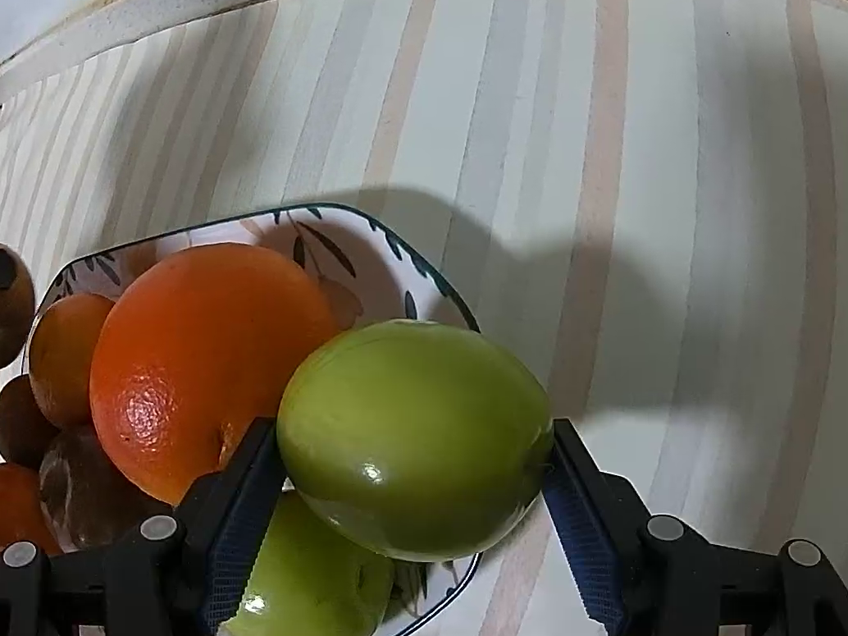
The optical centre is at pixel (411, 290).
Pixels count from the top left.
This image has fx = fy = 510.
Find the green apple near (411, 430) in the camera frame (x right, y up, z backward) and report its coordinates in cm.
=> (0.0, -2.4, -8.8)
